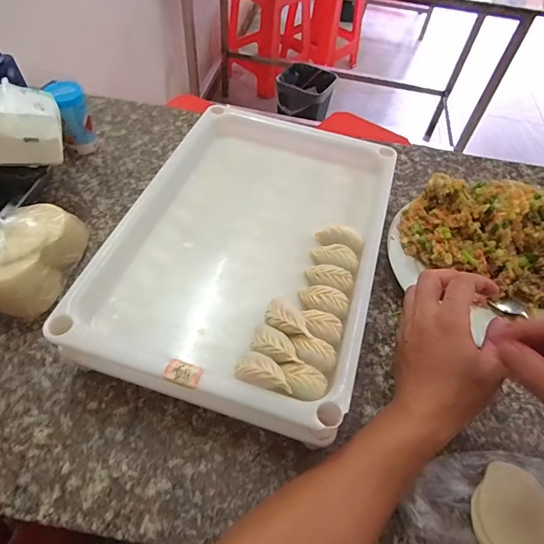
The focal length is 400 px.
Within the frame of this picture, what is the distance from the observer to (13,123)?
0.431 metres

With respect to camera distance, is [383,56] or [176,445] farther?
[383,56]

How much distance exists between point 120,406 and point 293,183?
327 millimetres

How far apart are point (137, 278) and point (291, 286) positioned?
15.7cm

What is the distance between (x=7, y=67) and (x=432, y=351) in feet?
2.220

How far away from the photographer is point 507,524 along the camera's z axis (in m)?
0.337

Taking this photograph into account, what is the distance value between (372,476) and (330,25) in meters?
2.204

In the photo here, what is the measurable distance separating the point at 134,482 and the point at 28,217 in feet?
0.953

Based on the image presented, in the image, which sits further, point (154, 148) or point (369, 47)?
point (369, 47)

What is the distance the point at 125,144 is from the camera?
2.007 ft

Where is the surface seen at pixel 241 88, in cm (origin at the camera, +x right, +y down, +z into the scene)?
(-16.6, -100.1, 216.3)

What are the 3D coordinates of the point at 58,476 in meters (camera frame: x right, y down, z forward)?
(-0.182, 0.175, 0.339)

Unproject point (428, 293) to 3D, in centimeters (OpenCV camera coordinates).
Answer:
(15.1, 2.1, 38.1)

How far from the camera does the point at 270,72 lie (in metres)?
1.924

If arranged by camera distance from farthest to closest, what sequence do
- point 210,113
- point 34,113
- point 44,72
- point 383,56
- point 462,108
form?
1. point 383,56
2. point 462,108
3. point 44,72
4. point 210,113
5. point 34,113

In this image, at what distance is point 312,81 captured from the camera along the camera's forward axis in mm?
1777

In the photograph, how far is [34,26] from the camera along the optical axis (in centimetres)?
88.4

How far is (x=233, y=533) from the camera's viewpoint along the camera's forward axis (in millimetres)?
276

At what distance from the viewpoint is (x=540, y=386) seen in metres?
0.267

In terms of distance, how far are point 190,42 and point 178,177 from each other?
1194 mm

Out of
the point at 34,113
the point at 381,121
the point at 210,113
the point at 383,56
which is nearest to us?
the point at 34,113

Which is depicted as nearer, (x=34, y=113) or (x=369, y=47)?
(x=34, y=113)

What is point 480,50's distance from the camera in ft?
5.025
